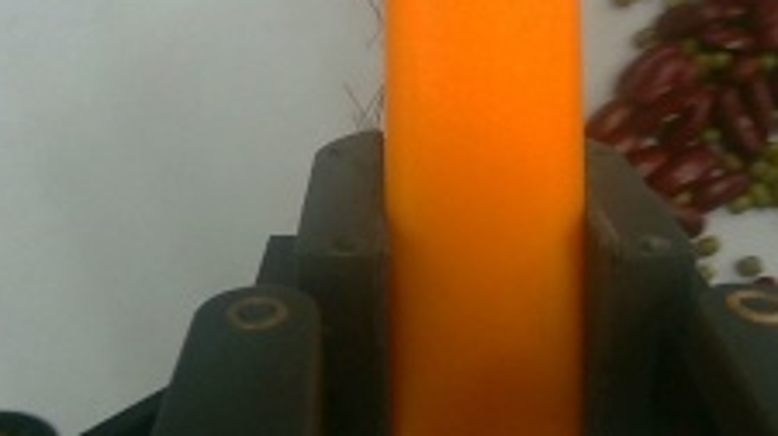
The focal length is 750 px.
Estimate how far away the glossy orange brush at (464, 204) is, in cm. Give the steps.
Real size ~ 2.2 cm
Edges: (385, 204), (582, 204)
Size in pixels = 582 - 385 = 197 px
Depth = focal length * real size / size in pixels = 750 * 2.2 / 197 = 8.4 cm
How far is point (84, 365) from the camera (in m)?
0.180
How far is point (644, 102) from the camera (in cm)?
17.0
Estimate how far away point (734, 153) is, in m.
0.167
